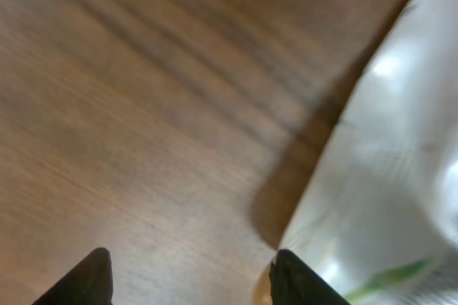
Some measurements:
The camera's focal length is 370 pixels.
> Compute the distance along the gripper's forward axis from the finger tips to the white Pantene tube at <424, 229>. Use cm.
About 4.0 centimeters, forward only.
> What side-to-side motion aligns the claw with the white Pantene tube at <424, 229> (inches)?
That's 3.5 inches to the right.
